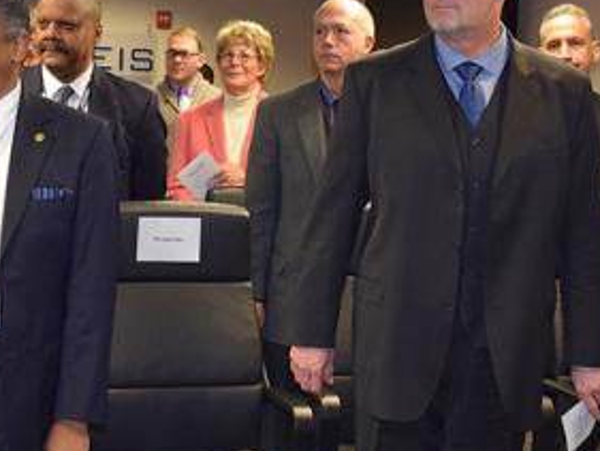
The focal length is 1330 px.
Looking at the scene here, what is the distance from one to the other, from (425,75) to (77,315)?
0.87 m

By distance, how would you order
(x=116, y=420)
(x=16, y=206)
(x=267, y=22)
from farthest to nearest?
1. (x=267, y=22)
2. (x=116, y=420)
3. (x=16, y=206)

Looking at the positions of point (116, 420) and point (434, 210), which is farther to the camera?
point (116, 420)

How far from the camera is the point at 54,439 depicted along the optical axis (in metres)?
2.53

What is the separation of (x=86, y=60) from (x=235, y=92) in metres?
1.10

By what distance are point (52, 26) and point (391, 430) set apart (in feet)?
5.72

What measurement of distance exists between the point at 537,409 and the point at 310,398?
2.35ft

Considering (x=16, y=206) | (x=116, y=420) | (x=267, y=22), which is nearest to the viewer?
(x=16, y=206)

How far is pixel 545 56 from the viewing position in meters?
2.87

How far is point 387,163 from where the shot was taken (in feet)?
9.00

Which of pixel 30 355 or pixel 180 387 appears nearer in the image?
pixel 30 355

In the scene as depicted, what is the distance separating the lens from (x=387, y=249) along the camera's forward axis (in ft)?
8.95

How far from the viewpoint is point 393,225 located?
272 cm

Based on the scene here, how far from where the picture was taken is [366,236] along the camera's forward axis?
293cm

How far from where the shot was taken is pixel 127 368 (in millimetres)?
3426

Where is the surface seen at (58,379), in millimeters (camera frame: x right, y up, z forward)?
(-467, -299, 2552)

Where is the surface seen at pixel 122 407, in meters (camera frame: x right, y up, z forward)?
(-0.46, -0.47, 3.42)

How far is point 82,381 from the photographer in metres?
2.52

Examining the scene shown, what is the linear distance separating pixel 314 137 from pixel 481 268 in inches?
46.6

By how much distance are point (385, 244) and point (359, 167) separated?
188mm

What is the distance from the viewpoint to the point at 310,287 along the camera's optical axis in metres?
2.81

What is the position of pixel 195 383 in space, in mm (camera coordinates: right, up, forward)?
(-275, -416, 3497)

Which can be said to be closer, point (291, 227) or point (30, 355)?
point (30, 355)
